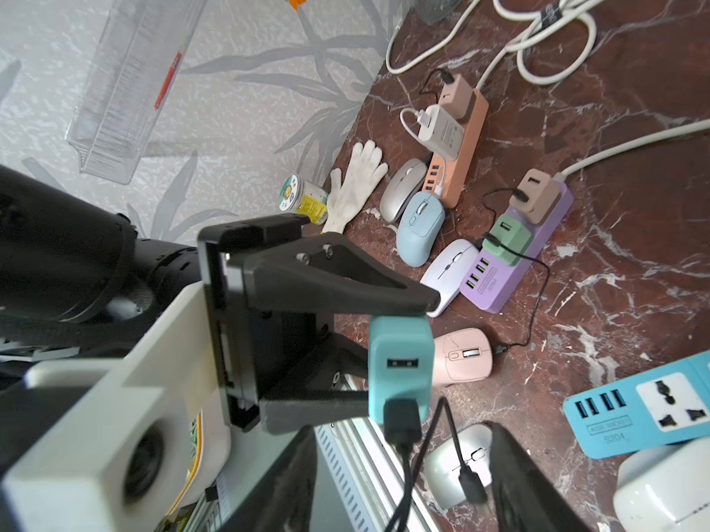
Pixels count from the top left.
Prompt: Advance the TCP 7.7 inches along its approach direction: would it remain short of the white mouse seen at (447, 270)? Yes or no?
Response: Yes.

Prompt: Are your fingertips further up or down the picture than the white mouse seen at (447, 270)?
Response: Down.

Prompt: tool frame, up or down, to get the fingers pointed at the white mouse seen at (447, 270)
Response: down

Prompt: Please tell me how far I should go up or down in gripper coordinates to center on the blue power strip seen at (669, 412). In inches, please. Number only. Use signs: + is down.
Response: 4.4

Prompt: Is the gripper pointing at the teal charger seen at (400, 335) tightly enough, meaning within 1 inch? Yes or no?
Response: Yes.

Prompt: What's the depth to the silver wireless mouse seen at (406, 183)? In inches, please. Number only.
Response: 19.5

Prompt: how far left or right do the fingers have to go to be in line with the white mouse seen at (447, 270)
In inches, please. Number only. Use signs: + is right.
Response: 2.4

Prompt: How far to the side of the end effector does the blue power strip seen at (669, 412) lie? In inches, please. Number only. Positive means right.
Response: 8.3

